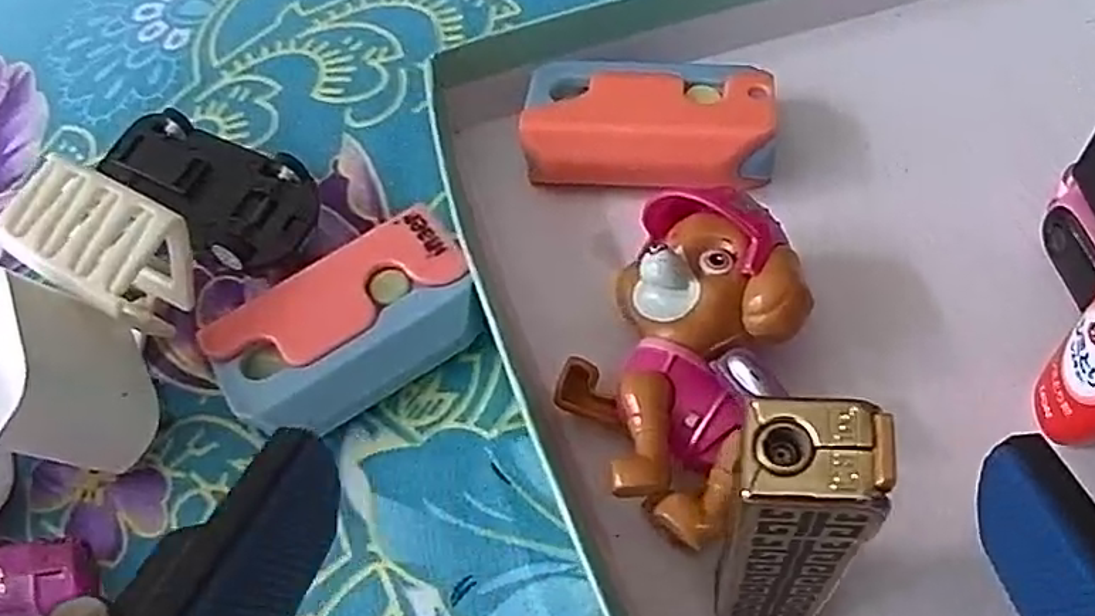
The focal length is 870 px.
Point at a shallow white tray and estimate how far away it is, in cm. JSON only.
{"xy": [936, 70], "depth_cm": 27.5}
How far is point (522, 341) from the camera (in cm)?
20.9
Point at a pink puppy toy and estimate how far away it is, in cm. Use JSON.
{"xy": [707, 345], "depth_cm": 18.4}
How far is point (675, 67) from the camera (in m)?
0.25
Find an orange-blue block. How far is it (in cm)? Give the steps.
Position in the image: (643, 124)
Edges: (517, 124), (777, 127)
Size in the image = sqrt((777 - 517)**2 + (127 - 124)**2) = 260 px
Real size ~ 7.0 cm
Depth = focal length * real size / size in the image = 870 * 7.0 / 260 = 23.4 cm
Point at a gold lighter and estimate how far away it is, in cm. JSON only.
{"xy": [799, 506], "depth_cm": 11.8}
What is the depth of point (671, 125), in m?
0.23
